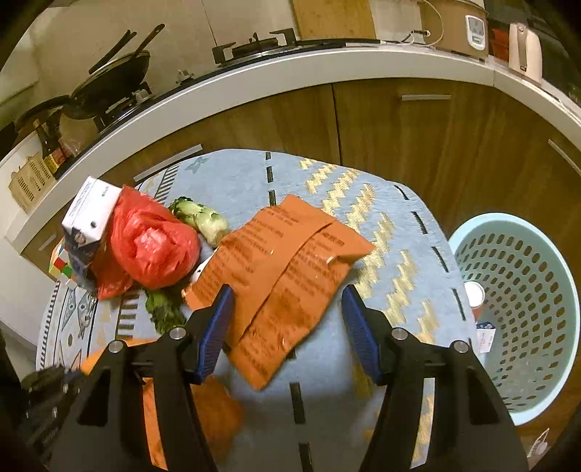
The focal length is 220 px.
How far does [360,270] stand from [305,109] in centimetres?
28.9

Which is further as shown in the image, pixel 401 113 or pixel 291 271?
pixel 401 113

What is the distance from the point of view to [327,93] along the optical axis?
303mm

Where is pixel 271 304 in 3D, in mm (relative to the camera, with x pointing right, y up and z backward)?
(-10, -37, -116)

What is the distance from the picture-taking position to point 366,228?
164 millimetres

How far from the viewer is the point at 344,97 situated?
0.313 meters

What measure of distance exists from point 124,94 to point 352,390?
74.8cm

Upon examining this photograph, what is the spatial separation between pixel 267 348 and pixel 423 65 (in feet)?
1.534

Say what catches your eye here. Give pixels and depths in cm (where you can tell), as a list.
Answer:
- orange wrapper [282, 261]: 11.6 cm
- pale blue trash basket [519, 290]
- kitchen counter [291, 72]: 25.9 cm
- rice cooker [458, 25]
- red plastic bag [152, 243]: 11.9 cm

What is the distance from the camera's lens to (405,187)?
206mm

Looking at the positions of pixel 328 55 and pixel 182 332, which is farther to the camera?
pixel 328 55

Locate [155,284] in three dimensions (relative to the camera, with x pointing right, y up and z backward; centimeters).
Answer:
(-9.2, -3.3, -13.2)

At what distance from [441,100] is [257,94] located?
0.377 m

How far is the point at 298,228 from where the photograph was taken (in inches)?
4.96

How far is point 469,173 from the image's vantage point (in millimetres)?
499

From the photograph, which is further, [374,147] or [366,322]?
[374,147]

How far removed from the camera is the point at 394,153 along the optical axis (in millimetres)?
417

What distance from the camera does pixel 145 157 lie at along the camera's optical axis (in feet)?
0.995
